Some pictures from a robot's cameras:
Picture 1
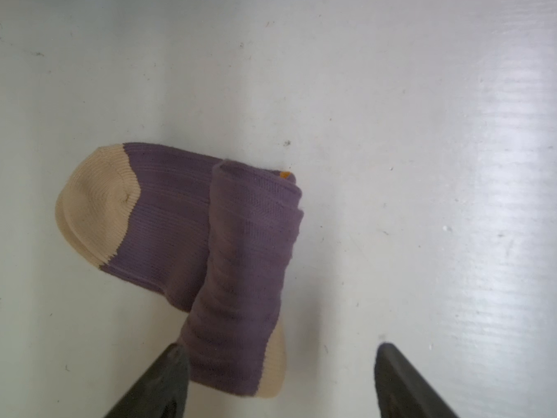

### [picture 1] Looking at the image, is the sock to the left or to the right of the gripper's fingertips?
left

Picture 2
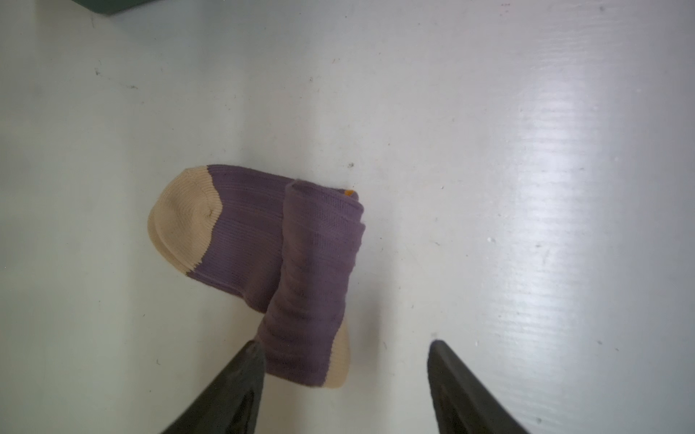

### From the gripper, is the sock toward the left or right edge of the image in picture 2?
left

